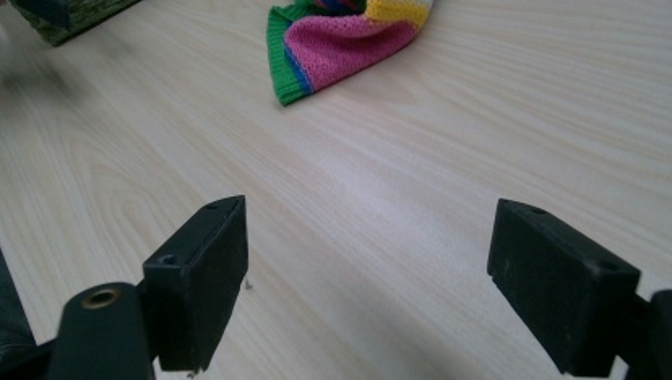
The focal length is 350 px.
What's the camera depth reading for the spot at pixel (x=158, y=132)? 9.9 in
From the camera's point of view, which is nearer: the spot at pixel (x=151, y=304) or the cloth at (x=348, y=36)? the spot at pixel (x=151, y=304)
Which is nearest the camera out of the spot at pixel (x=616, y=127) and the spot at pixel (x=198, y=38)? the spot at pixel (x=616, y=127)
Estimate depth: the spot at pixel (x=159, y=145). 9.6 in
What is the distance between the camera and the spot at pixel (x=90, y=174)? 9.4 in
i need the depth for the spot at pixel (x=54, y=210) 8.9 in
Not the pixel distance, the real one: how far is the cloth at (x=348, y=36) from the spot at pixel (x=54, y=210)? 8.7 in
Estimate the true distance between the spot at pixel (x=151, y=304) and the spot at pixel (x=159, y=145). 8.1 in
